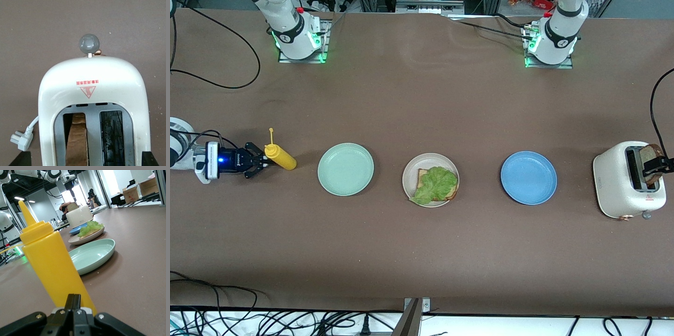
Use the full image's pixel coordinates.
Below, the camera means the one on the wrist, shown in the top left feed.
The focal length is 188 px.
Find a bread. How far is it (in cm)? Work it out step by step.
Position in the image: (76, 155)
Endpoints: (65, 156), (87, 156)
Span in pixels = 87 - 65 = 22 px
Actual span ≈ 2.0 cm
Distance = focal length × actual span / span in pixels = 188 × 2.0 / 22 = 17.1 cm
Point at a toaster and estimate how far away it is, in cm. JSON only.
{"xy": [93, 126], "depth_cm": 21.2}
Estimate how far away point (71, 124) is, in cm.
22.4
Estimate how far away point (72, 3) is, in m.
0.354
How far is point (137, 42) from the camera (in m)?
0.357
